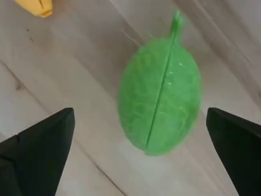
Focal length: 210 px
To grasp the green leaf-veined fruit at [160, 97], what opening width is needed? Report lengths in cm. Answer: 4.6 cm
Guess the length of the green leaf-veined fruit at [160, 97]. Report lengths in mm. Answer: 65 mm
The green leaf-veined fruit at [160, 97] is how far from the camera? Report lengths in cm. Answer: 10.8 cm
